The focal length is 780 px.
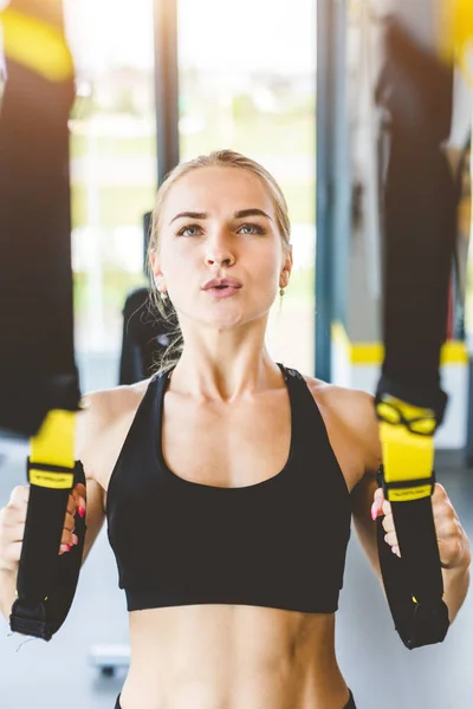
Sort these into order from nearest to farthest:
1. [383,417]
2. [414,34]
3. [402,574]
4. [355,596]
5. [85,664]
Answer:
1. [414,34]
2. [383,417]
3. [402,574]
4. [85,664]
5. [355,596]

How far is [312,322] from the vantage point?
410cm

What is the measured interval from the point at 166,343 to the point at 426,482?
703 millimetres

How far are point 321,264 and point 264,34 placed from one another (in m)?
1.19

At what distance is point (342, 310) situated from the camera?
380cm

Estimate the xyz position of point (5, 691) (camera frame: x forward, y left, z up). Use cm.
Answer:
(201, 60, -87)

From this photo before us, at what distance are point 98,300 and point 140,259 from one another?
236 centimetres

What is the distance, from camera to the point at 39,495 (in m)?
0.65

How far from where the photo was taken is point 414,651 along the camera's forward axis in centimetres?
220

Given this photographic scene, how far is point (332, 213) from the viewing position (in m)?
3.94

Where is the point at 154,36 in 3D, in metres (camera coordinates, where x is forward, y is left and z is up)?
(3.57, 0.38, 1.46)

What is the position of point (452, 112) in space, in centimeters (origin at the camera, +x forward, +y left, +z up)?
(46, -13, 14)

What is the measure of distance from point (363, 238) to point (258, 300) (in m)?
2.74

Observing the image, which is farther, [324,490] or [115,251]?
[115,251]

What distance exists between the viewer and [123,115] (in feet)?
12.4

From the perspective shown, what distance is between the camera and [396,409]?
0.57 metres

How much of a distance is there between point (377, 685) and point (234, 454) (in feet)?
4.70

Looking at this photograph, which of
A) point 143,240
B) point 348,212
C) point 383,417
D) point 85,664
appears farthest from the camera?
point 348,212

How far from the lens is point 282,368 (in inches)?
38.1

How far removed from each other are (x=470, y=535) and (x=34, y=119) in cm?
272

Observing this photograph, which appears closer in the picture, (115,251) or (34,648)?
(34,648)

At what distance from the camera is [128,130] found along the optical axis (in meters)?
3.78

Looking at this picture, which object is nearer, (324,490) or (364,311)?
(324,490)
